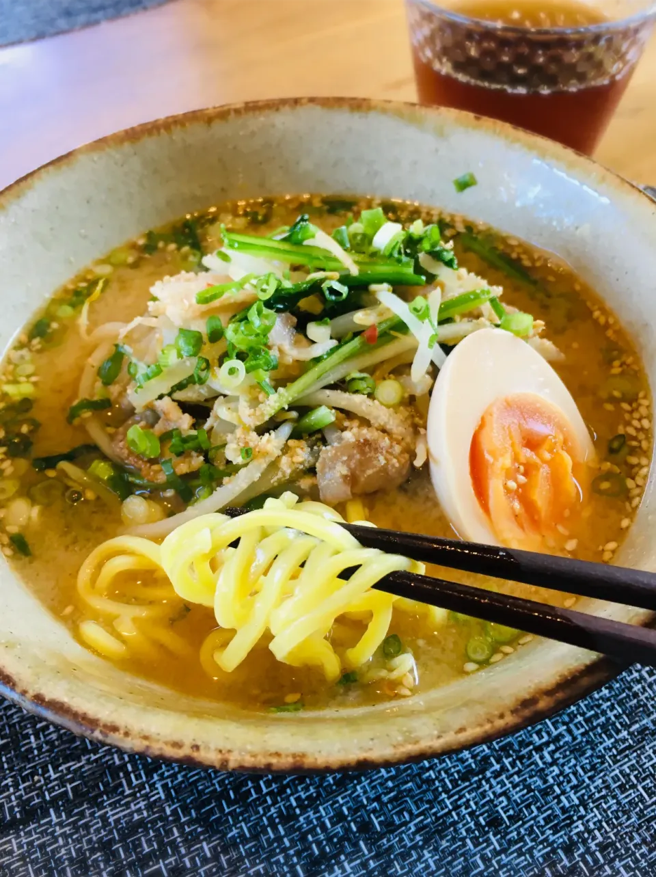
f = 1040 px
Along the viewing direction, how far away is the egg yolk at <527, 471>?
24.6 centimeters.
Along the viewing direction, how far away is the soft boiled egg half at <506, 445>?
24.5 centimeters.
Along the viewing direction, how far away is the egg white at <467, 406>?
24.4 centimeters.
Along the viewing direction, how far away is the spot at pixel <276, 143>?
31.7 centimeters.
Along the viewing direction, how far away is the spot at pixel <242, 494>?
25.0 centimeters.
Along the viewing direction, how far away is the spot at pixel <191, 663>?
22.6 centimeters.
